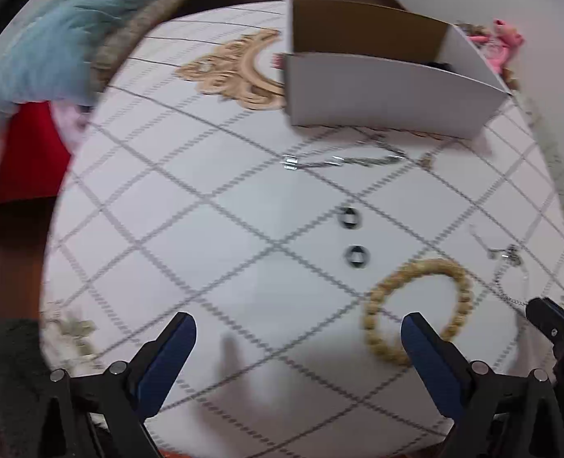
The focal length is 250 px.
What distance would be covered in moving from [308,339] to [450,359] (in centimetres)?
9.1

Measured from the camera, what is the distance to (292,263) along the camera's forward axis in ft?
0.515

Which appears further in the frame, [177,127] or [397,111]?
[177,127]

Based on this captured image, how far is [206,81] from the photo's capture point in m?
0.222

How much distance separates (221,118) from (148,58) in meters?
0.207

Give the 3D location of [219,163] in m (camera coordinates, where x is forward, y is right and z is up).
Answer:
(0.185, -0.048, 0.050)

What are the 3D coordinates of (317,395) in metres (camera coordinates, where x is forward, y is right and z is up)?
(0.129, 0.021, -0.102)

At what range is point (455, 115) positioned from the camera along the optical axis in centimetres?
15.7

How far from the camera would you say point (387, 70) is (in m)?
0.129

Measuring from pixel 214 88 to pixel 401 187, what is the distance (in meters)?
0.196

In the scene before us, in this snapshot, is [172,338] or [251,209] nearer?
[172,338]

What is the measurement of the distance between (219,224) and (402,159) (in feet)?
0.479

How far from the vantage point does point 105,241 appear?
17.1 centimetres

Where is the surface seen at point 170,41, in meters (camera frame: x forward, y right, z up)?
(0.270, -0.169, 0.280)

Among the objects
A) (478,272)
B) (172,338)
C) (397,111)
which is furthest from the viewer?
(397,111)

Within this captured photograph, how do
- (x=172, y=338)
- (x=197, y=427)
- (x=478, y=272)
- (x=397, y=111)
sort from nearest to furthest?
(x=172, y=338)
(x=197, y=427)
(x=478, y=272)
(x=397, y=111)

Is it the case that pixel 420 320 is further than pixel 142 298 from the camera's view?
No

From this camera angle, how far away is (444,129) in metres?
0.177

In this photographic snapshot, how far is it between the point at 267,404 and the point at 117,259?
151 millimetres

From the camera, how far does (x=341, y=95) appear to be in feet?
0.515

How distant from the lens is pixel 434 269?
14.8 centimetres

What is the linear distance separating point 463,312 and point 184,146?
25.1cm

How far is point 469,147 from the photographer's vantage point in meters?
0.180
